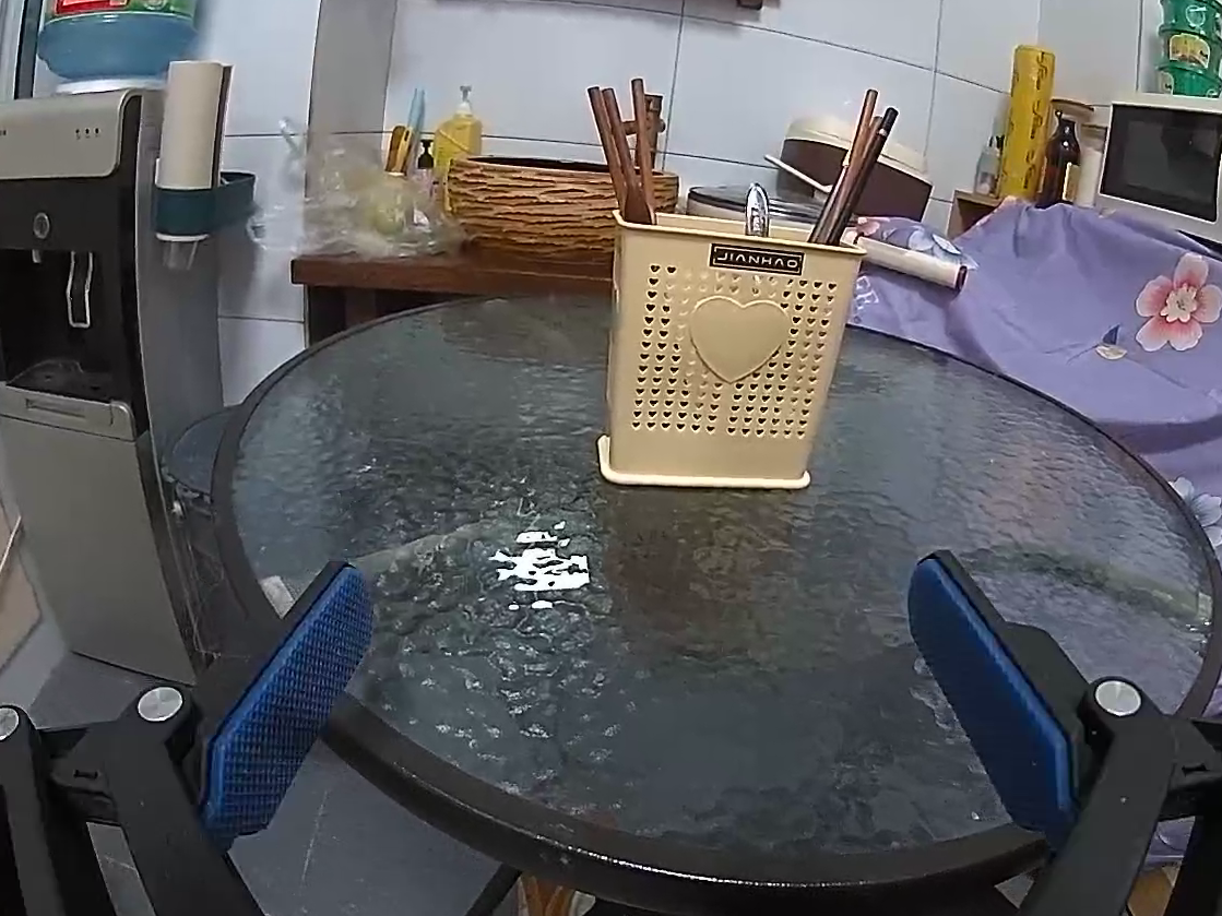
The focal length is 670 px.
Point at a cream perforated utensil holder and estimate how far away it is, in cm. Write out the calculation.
Position in the image: (726, 331)
Edges: (609, 346), (836, 364)
Size in the image = sqrt((836 - 609)^2 + (364 - 346)^2) = 228 px
Actual size: about 13.5 cm
Depth = focal length * actual size / size in the image = 670 * 13.5 / 228 = 39.7 cm
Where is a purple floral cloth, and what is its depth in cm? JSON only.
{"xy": [1059, 311], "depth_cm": 92.8}
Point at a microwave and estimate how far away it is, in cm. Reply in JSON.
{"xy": [1157, 164], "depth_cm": 88.8}
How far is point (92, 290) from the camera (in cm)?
65.9
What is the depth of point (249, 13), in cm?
80.1
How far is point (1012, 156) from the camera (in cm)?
124.2
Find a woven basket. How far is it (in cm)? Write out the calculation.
Position in the image: (513, 203)
Edges: (527, 251), (532, 160)
Size in the image = sqrt((532 - 527)^2 + (251 - 160)^2) = 91 px
Actual size: about 13.6 cm
Depth = focal length * actual size / size in the image = 670 * 13.6 / 91 = 100.1 cm
